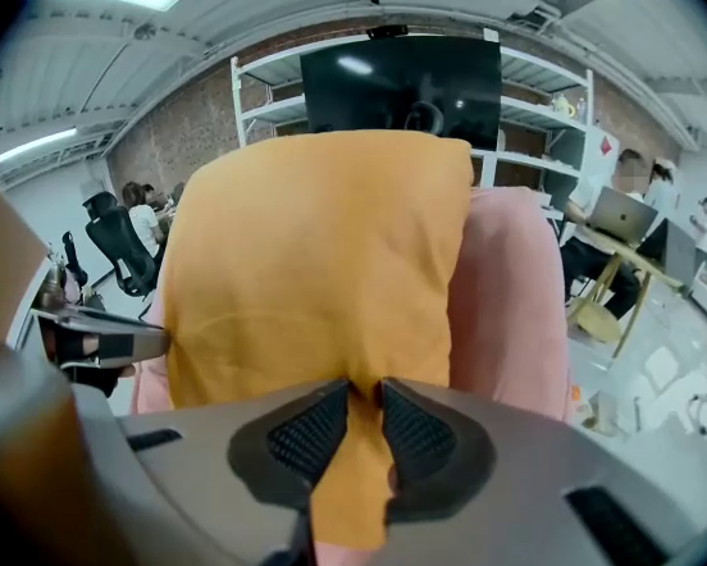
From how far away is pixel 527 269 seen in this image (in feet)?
0.494

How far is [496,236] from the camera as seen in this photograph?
17.6 centimetres

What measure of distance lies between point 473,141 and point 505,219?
1.169 m

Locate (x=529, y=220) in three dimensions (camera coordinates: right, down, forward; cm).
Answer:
(19.5, -7.0, 16.1)

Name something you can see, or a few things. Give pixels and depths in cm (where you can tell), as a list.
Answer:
- pink armchair (506, 295): 15.9 cm
- black screen (402, 85)
- orange cushion (315, 258)

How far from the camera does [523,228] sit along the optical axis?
0.524 ft

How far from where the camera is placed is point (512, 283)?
0.157m

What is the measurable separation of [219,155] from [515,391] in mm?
3069

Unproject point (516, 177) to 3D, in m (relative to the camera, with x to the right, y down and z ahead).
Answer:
(1.729, -1.143, 1.503)

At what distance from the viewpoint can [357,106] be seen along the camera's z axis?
93.6cm

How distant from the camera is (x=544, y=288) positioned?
0.139 m

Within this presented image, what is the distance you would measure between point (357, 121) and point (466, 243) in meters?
1.250

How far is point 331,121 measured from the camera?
1.026m

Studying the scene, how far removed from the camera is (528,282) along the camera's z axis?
5.83 inches
